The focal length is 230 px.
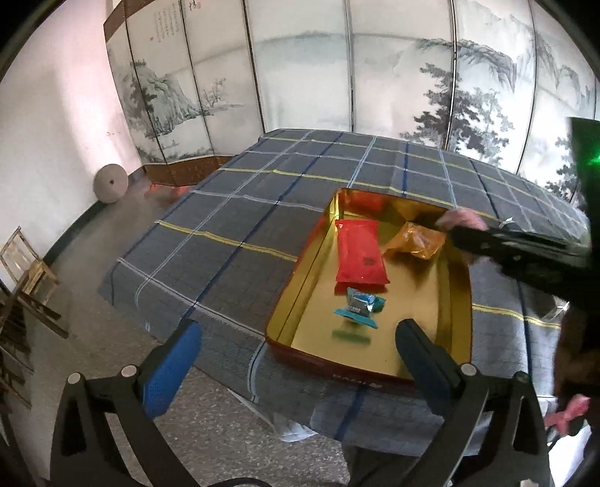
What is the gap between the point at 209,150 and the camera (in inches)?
57.73

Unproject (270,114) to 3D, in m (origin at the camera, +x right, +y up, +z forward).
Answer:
(-0.159, 0.777, 1.108)

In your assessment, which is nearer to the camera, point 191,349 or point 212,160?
point 191,349

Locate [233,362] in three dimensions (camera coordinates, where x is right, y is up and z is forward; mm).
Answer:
(-67, -109, 208)

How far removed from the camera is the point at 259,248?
31.5cm

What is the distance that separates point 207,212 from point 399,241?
0.322m

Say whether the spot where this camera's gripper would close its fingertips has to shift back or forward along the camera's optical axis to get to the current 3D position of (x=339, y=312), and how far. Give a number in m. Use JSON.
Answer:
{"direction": "forward", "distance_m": 0.076}

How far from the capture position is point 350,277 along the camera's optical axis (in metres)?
0.250

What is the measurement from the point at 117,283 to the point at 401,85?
4.047ft

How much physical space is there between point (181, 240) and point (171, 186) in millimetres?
2021

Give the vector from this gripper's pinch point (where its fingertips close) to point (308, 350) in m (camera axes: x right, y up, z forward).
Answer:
(0.009, -0.058, 0.081)

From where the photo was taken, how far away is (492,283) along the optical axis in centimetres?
23.0

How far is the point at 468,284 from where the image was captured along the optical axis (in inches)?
7.14

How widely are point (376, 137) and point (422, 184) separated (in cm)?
30.6

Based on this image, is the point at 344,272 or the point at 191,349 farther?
the point at 344,272

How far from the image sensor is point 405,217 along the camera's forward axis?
0.305m

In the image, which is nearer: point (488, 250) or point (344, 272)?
point (488, 250)

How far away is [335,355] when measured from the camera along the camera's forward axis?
0.206 meters

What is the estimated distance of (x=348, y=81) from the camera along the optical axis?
0.869m

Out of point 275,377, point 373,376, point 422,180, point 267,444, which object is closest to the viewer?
point 373,376

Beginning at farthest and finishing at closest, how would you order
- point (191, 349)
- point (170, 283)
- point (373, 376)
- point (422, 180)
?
point (422, 180)
point (170, 283)
point (373, 376)
point (191, 349)

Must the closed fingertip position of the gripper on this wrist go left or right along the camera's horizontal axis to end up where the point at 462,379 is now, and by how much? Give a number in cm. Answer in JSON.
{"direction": "right", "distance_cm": 5.8}

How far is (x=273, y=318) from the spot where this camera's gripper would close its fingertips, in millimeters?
64

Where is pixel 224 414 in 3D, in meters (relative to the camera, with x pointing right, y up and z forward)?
(-0.267, -0.573, 0.650)

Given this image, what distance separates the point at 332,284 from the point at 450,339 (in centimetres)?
15.0

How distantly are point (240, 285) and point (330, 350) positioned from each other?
0.131 meters

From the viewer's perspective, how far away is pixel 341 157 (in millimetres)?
510
